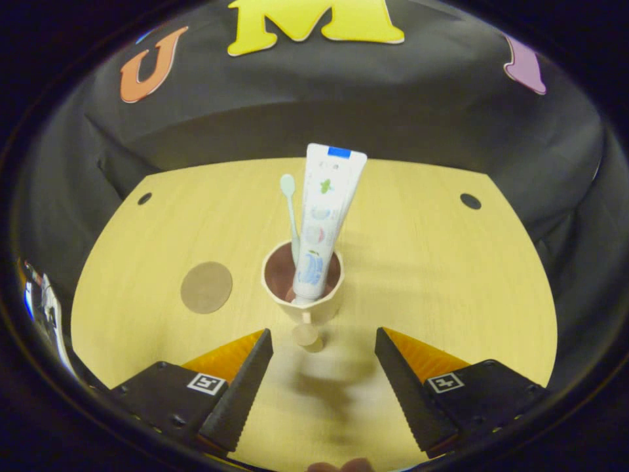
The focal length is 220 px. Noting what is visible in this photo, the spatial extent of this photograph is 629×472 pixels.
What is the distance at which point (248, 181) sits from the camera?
0.448 meters

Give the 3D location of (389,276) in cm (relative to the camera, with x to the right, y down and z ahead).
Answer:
(10.5, 6.5, 27.6)

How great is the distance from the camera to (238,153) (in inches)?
19.32

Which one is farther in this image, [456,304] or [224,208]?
[224,208]

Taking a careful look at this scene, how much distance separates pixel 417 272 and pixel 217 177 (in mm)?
502

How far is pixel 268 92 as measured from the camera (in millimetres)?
337

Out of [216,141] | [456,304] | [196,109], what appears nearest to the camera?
[456,304]

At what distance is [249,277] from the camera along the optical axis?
29.4 centimetres

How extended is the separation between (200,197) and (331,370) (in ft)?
1.525

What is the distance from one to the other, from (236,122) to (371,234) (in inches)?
16.49

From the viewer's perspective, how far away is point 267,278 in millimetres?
189

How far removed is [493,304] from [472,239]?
0.140m

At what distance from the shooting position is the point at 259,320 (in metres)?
0.251

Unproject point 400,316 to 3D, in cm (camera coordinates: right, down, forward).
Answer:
(11.1, 11.8, 23.7)

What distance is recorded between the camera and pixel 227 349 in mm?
105

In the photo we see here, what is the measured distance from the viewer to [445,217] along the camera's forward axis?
0.336 metres

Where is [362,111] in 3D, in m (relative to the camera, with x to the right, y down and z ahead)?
(0.094, -0.297, 0.356)

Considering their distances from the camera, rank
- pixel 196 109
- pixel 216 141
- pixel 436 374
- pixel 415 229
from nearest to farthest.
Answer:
1. pixel 436 374
2. pixel 415 229
3. pixel 196 109
4. pixel 216 141

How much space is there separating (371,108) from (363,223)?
0.279 metres

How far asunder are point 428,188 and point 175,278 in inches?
20.87

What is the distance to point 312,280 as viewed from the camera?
183mm

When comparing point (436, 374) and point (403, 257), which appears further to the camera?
point (403, 257)
